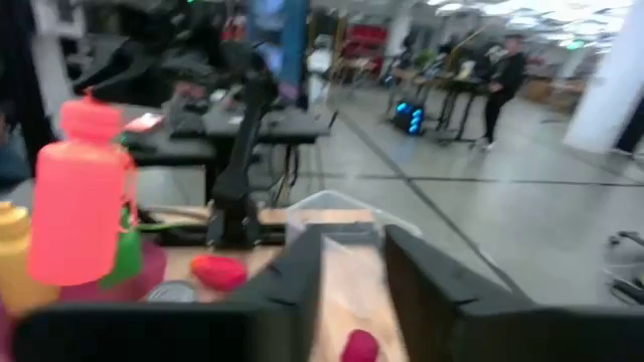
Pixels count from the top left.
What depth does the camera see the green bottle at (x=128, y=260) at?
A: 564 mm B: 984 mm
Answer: A
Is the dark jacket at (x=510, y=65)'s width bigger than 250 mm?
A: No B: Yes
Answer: B
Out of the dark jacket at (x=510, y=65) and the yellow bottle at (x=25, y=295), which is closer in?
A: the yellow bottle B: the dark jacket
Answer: A
